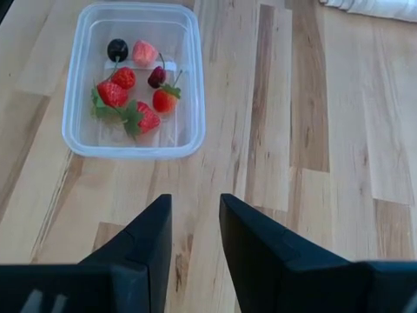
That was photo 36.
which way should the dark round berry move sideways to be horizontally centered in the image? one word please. Right
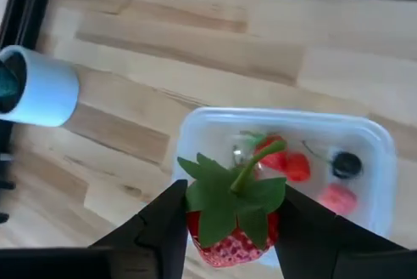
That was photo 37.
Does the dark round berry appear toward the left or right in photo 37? Right
